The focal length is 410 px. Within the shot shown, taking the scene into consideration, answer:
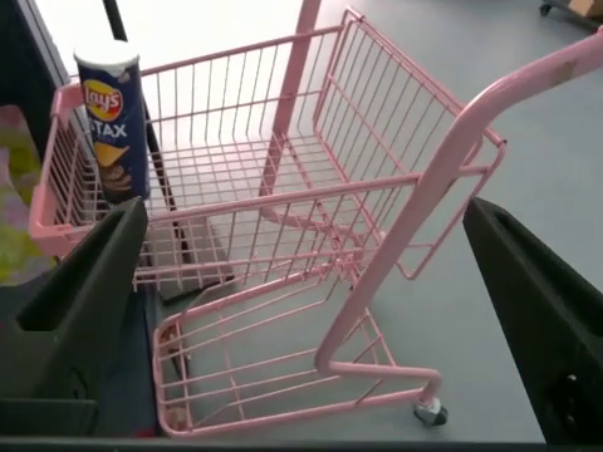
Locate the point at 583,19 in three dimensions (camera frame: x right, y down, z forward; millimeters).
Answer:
(1546, -1144, 2410)

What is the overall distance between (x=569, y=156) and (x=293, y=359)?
4.807ft

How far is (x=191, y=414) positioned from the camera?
852 millimetres

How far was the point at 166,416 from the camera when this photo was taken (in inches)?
32.21

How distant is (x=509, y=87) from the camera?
34.4cm

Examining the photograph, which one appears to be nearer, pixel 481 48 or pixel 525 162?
pixel 525 162

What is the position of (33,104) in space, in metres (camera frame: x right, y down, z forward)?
(-0.377, -0.170, 0.545)

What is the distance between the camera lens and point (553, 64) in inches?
13.59

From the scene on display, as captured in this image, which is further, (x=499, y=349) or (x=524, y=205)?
(x=524, y=205)

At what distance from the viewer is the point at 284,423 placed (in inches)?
32.72

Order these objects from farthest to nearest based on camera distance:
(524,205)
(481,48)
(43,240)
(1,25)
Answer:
1. (481,48)
2. (524,205)
3. (1,25)
4. (43,240)

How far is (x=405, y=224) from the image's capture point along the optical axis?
427 millimetres

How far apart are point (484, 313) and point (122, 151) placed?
3.329 ft

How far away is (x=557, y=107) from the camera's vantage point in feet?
6.54

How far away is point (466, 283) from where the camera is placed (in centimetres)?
119.9

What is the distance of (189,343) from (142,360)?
13.6 cm

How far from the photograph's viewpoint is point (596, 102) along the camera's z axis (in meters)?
2.06

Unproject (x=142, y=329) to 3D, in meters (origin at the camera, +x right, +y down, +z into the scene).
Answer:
(-0.377, 0.244, 0.937)

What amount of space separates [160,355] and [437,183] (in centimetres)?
77.5

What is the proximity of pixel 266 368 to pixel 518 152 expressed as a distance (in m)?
1.38

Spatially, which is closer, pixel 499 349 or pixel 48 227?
pixel 48 227

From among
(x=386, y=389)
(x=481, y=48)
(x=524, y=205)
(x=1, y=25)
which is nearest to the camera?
(x=1, y=25)

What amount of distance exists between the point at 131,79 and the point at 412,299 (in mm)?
938
